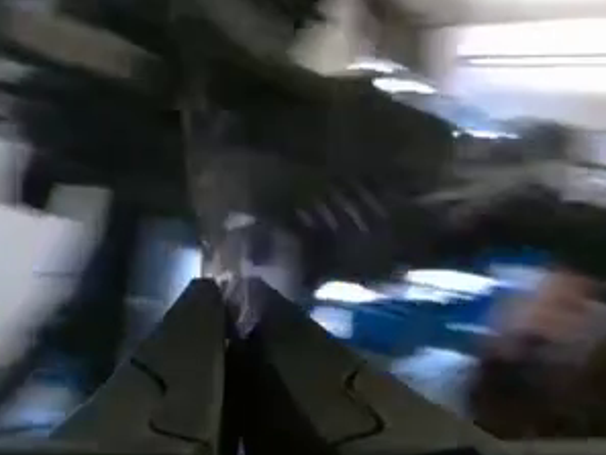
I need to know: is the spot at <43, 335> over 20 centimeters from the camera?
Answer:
yes
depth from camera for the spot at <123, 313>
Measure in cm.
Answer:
Close to 39.1 centimeters.
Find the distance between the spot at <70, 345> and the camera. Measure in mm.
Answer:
Close to 379 millimeters.
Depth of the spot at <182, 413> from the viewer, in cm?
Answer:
It's about 6.2 centimeters away.
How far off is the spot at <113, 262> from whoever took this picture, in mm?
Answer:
Roughly 384 millimeters.
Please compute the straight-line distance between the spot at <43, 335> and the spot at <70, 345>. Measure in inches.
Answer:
Estimated: 0.7 inches.
